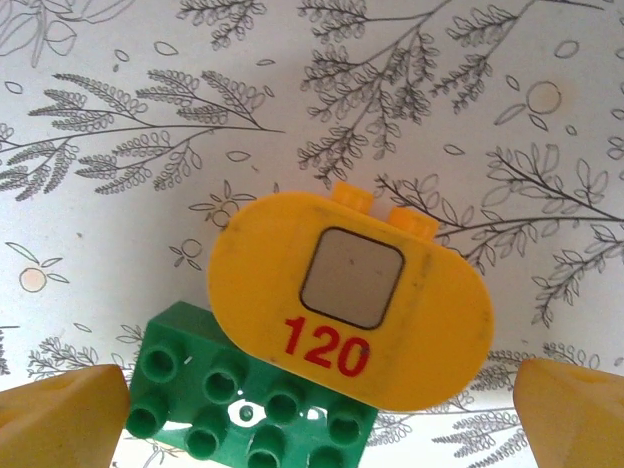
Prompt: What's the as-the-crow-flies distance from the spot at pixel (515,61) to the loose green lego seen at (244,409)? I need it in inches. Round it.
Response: 5 inches

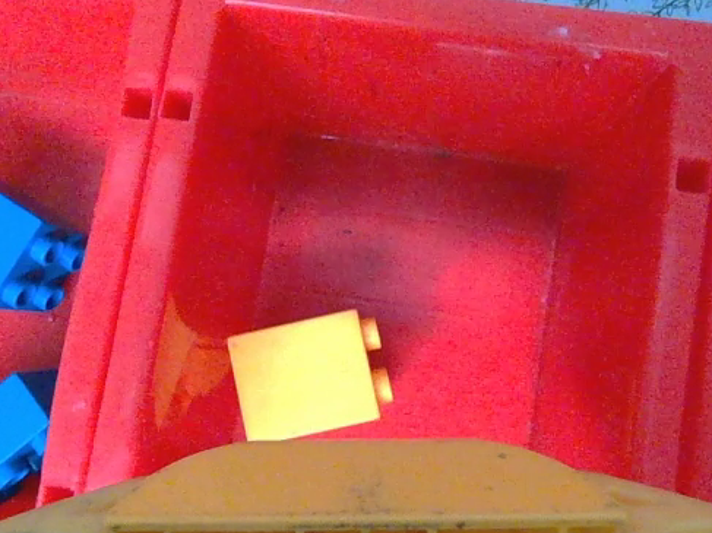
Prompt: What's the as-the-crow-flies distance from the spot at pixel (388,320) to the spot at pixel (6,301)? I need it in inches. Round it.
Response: 5 inches

